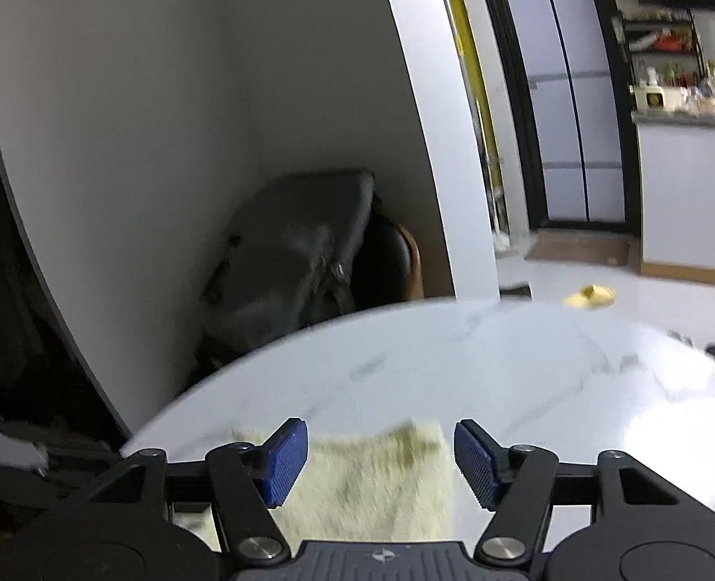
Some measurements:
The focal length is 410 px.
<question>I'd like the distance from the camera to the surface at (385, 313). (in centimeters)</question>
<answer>47.0 centimeters.</answer>
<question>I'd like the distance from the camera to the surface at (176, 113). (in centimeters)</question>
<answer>84.0 centimeters.</answer>
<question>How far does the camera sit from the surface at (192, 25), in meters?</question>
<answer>0.817 meters.</answer>
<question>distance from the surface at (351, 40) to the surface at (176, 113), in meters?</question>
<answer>0.430 meters.</answer>
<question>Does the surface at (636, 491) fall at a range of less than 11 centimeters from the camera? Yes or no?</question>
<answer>Yes.</answer>
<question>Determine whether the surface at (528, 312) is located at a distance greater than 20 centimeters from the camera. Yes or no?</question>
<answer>Yes.</answer>
